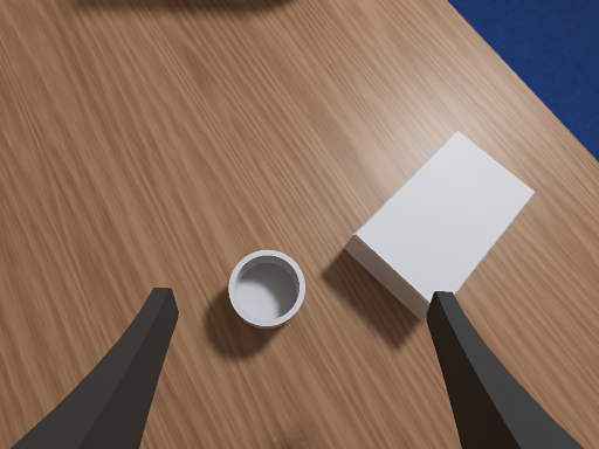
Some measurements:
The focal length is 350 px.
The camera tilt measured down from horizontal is 69 deg.
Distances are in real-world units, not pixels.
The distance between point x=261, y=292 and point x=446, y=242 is 87 mm.
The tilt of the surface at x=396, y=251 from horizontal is 0 deg.
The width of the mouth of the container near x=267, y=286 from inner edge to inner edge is 27 mm.
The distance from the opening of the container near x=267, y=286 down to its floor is 14 mm.
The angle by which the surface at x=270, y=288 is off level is 0 deg.
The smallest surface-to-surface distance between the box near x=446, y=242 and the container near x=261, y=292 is 28 mm.
